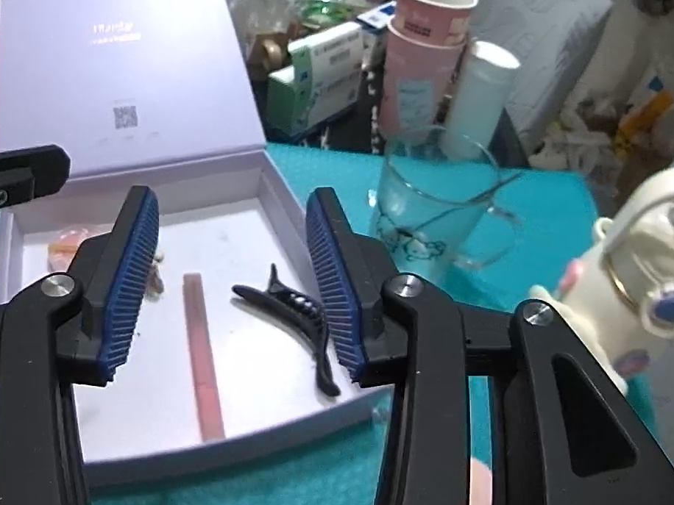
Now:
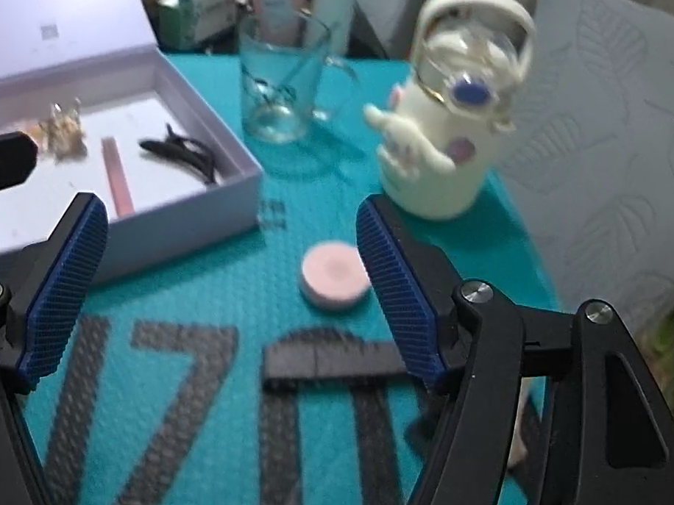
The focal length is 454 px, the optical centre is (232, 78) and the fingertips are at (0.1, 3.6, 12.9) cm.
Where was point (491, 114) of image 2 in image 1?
out of view
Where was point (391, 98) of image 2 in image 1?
[566, 278]
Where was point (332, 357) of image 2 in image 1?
out of view
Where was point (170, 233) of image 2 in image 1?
[265, 444]
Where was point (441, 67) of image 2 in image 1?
[645, 267]
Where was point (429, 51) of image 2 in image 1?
[633, 239]
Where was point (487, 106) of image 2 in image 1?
out of view
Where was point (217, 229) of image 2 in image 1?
[323, 431]
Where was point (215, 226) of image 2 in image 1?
[321, 430]
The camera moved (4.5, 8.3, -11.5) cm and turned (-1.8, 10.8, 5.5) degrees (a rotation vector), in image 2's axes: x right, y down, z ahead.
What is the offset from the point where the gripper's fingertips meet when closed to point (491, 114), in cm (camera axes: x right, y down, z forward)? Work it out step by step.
Same point in image 1: out of view, so can't triangulate
Depth by eye ~ 28.4 cm
Right of the camera ~ 18.4 cm
Down from the camera ~ 2.5 cm
Offset = (right, down, depth) - fingertips = (18.4, 2.5, 28.4) - (0.1, 3.6, 12.9) = (18.3, -1.1, 15.5) cm
Between the fingers? no
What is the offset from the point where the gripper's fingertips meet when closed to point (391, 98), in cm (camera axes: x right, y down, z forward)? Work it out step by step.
Same point in image 1: (566, 278)
Lens distortion: too large to triangulate
Depth by eye ~ 35.8 cm
Right of the camera ~ 13.2 cm
Down from the camera ~ 1.7 cm
Offset = (right, down, depth) - fingertips = (13.2, 1.7, 35.8) - (0.1, 3.6, 12.9) = (13.1, -1.9, 22.9) cm
Between the fingers? no
